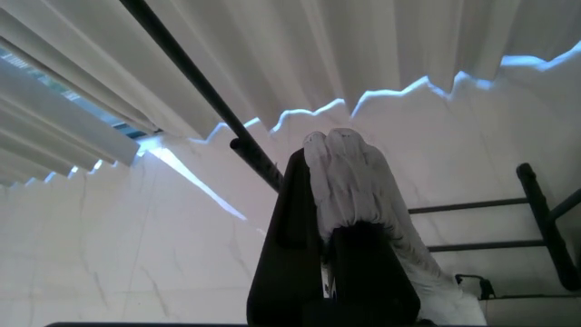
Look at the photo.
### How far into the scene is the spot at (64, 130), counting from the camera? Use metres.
1.47

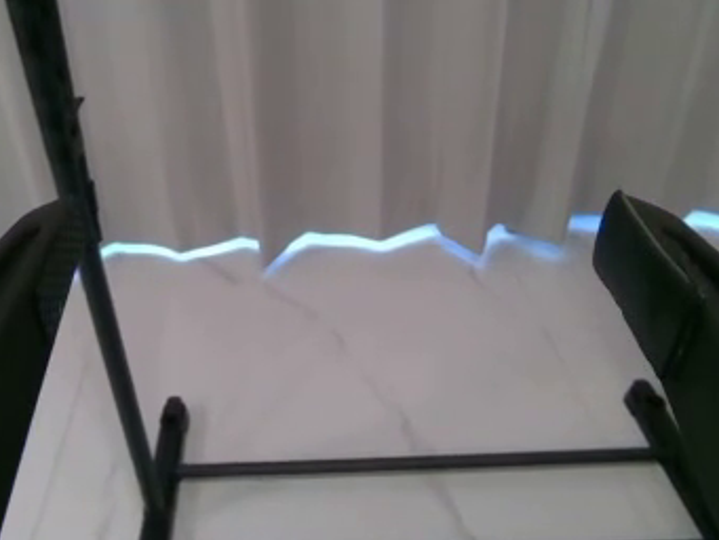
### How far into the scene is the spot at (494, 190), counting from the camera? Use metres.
1.38

